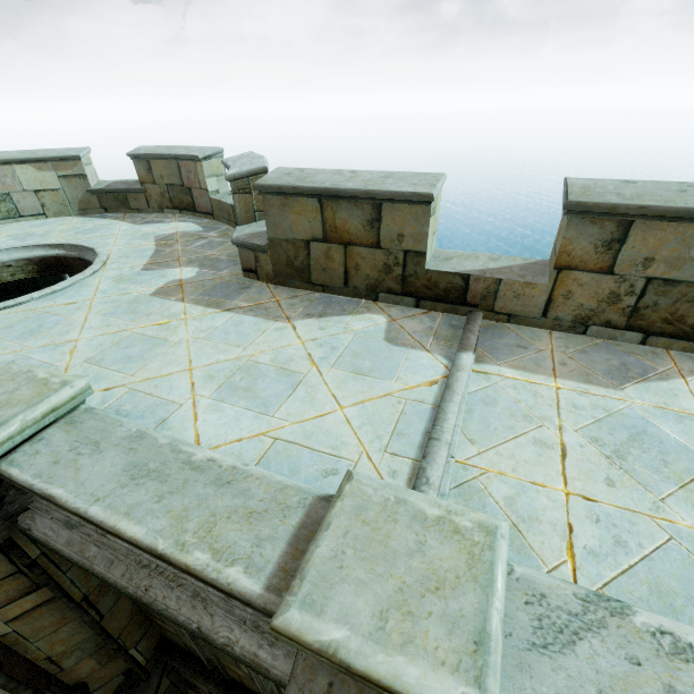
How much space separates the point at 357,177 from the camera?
4.59 metres

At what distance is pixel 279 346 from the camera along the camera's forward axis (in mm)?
4197

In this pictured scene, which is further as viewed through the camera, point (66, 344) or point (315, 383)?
point (66, 344)

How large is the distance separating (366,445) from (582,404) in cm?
201

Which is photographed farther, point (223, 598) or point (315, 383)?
point (315, 383)

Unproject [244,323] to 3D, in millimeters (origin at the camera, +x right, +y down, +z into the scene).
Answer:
(-1315, -296, 4664)

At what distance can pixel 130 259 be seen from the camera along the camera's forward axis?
22.4 feet

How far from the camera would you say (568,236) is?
3759mm

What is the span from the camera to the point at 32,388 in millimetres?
3049

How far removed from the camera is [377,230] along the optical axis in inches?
179

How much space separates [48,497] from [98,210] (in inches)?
391

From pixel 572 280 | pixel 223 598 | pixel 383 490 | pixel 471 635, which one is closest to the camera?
pixel 471 635

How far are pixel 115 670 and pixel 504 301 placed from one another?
24.9ft

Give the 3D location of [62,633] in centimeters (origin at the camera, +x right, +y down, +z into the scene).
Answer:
(-353, 356, 450)

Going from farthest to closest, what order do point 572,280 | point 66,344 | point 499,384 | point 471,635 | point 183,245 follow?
point 183,245
point 66,344
point 572,280
point 499,384
point 471,635

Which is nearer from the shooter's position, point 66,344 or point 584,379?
point 584,379

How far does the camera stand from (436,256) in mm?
4758

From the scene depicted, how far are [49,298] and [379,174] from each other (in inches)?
202

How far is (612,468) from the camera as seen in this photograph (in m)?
2.68

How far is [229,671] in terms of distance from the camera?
4882 mm

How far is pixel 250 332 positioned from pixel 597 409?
146 inches

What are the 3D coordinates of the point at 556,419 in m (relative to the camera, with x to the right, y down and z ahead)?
(1.81, 0.62, 3.12)

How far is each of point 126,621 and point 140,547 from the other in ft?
12.8
